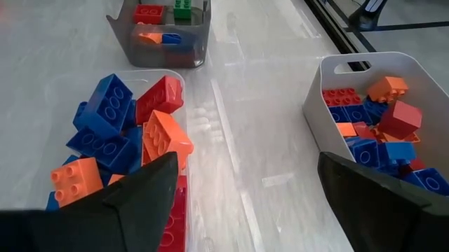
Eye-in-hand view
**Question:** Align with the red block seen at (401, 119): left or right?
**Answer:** right

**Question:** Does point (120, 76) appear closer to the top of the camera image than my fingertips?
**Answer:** yes

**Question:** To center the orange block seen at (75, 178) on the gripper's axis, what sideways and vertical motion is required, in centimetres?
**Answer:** left by 14.2 centimetres, then down by 5.6 centimetres

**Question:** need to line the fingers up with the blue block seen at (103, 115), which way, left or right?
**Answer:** left

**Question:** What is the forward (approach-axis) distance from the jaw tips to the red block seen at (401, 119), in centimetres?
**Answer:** 15.5 centimetres

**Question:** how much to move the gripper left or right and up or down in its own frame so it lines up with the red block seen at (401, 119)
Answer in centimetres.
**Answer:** right by 19.6 centimetres, then down by 2.9 centimetres

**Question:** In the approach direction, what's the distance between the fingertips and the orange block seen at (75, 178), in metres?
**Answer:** 0.074 metres

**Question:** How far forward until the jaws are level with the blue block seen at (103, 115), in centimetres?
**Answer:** 11.0 centimetres

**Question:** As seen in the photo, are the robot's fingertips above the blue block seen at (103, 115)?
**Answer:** no

